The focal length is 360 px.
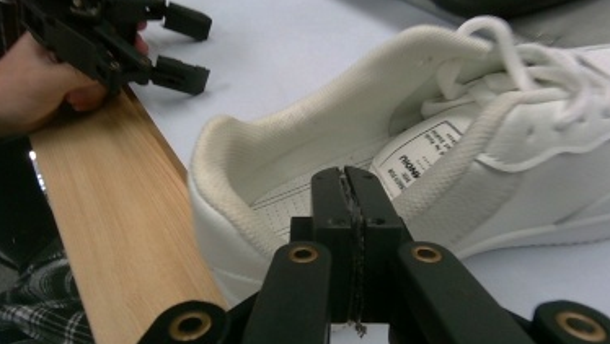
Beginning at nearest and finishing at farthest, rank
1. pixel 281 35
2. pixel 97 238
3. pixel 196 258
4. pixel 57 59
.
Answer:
pixel 196 258
pixel 97 238
pixel 57 59
pixel 281 35

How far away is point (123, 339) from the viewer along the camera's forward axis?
0.660 ft

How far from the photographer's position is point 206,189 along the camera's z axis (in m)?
0.113

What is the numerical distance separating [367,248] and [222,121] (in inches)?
3.07

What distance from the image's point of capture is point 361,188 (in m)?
0.095

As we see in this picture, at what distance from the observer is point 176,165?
27.0 centimetres

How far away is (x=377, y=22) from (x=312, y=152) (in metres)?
0.211

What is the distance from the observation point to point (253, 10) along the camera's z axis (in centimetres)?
37.0

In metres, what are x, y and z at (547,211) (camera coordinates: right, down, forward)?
(0.102, 0.016, 0.146)

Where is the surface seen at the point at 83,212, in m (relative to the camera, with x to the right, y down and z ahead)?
(-0.163, 0.030, 0.262)

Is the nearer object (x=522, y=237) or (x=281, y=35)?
(x=522, y=237)

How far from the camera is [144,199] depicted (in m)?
0.261

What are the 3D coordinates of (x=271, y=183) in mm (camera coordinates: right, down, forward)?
(-16, 6, 172)

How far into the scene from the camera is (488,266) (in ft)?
0.586

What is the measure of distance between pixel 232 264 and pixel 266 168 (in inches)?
2.15

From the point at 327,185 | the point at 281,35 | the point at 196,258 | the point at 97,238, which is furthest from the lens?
the point at 281,35

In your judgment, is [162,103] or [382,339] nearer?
[382,339]

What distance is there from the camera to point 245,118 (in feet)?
0.890

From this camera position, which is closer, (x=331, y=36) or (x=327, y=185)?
(x=327, y=185)

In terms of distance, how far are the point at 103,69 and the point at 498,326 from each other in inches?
10.87

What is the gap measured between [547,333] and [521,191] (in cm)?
9.1

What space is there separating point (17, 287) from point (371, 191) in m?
0.373

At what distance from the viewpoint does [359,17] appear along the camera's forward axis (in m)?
0.335
